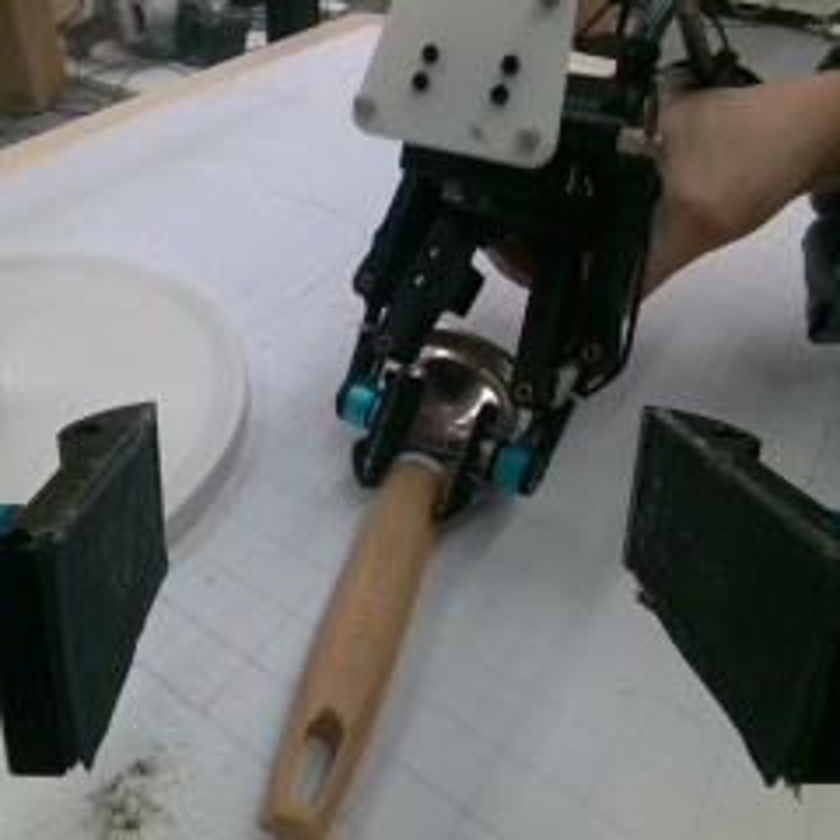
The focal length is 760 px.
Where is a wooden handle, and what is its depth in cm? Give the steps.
Pixel: (362, 635)
Edges: (316, 636), (395, 665)
Apparent size = sqrt((395 - 316)^2 + (665 - 636)^2) = 84 px
True size ≈ 2.3 cm
Depth = focal length * true size / apparent size = 760 * 2.3 / 84 = 20.8 cm
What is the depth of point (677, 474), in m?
0.092
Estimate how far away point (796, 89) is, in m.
0.255
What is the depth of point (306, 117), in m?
0.532
